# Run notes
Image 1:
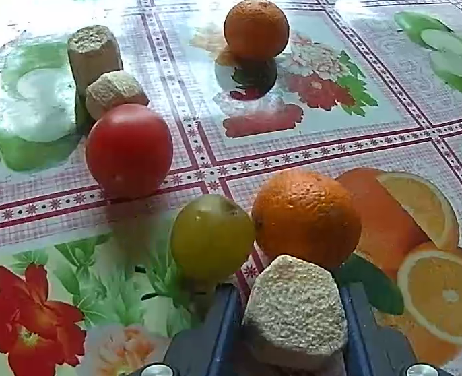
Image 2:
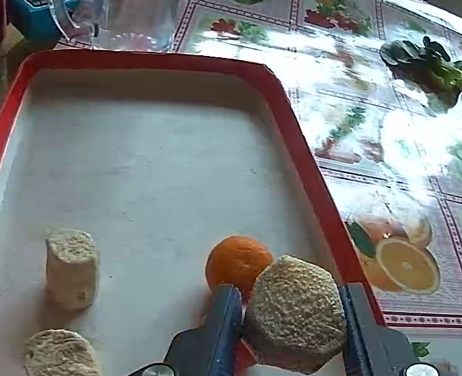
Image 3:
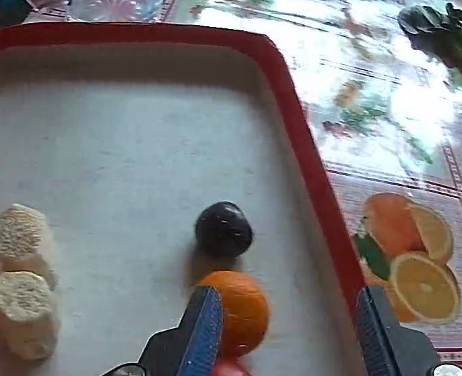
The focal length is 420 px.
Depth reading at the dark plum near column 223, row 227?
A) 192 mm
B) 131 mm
A)

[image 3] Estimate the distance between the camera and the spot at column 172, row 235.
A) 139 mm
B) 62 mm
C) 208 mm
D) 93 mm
C)

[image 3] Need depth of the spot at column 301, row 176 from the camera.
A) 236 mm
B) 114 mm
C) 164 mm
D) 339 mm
A)

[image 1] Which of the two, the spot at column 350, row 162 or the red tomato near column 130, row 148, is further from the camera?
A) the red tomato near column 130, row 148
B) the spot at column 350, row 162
B)

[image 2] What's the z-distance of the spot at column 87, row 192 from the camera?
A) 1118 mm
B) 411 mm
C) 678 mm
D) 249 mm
D)

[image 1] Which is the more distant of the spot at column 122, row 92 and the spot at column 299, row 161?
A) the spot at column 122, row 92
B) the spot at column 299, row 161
B)

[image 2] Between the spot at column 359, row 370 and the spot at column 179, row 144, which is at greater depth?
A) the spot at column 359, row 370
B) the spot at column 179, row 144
B)

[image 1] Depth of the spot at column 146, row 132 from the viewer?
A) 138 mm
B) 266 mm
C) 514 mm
A)

